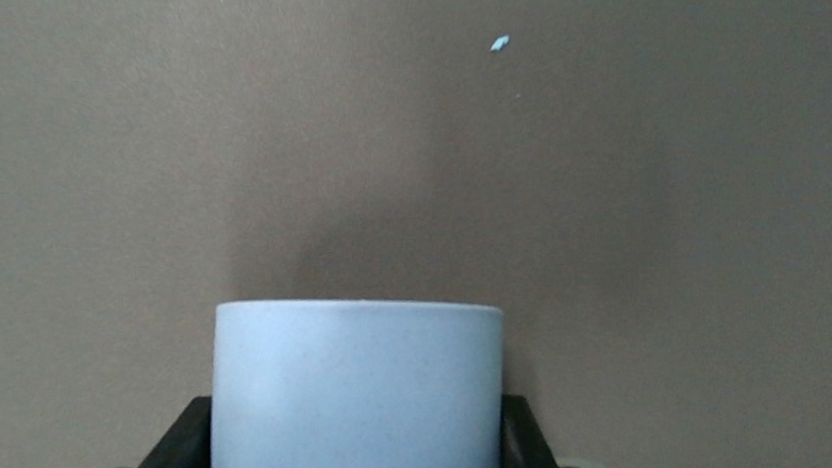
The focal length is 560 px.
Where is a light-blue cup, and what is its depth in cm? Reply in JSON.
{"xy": [357, 419], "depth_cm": 11.1}
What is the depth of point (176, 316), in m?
0.20
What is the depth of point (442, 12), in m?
0.21
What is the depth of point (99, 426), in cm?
19.5
